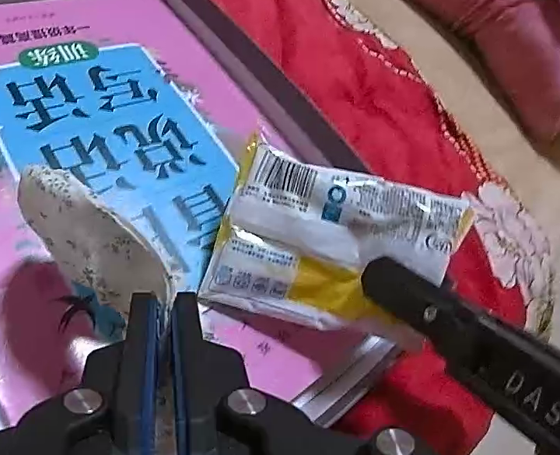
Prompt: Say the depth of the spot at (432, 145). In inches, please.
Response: 15.0 inches

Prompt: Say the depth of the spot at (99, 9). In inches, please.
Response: 11.1 inches

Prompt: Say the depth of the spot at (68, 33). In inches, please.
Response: 10.1 inches

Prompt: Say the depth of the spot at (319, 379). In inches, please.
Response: 8.3 inches

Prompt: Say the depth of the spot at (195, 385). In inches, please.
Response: 3.4 inches

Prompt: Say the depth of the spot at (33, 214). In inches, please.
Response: 5.1 inches

